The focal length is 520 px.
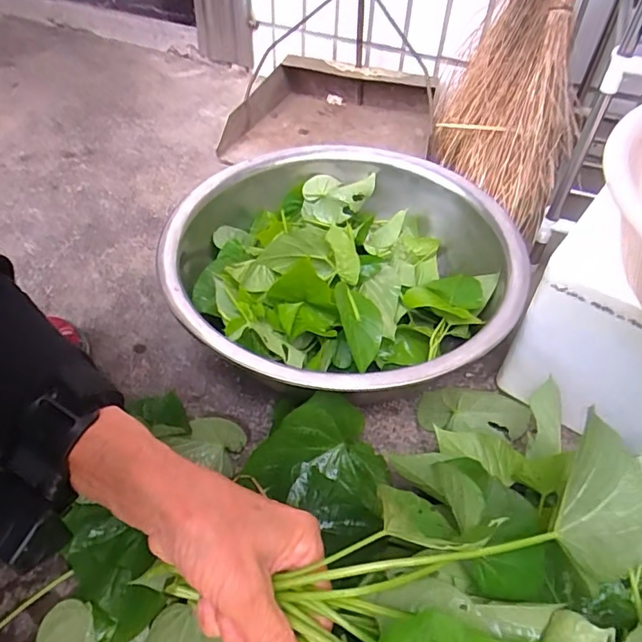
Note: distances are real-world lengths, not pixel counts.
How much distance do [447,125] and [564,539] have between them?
2.137 ft

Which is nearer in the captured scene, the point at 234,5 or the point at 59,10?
the point at 234,5

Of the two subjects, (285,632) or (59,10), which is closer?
(285,632)

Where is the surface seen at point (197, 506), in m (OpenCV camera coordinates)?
(-0.060, 0.090, 0.251)

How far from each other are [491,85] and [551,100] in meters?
0.123

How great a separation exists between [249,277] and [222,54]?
77.5cm

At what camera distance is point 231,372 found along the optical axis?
1.891 ft

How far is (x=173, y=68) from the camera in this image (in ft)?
3.525

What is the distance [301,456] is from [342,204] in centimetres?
33.8

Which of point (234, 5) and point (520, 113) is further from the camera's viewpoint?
point (234, 5)

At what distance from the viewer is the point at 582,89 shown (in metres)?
0.839

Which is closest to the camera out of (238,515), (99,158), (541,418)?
(238,515)

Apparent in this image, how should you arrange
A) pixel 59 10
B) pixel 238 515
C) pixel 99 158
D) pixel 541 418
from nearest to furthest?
1. pixel 238 515
2. pixel 541 418
3. pixel 99 158
4. pixel 59 10

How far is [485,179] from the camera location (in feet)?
2.386

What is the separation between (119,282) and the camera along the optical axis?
0.665 meters

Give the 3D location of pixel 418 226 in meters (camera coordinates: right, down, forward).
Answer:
(0.131, -0.127, 0.695)

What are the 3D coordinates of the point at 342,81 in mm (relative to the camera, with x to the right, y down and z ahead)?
(40, -449, 967)

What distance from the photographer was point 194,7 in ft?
3.497

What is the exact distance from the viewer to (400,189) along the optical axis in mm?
690

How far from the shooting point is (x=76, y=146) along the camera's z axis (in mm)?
863

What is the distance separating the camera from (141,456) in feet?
0.854

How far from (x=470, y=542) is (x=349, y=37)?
96.3 centimetres

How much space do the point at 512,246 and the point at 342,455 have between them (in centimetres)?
28.4
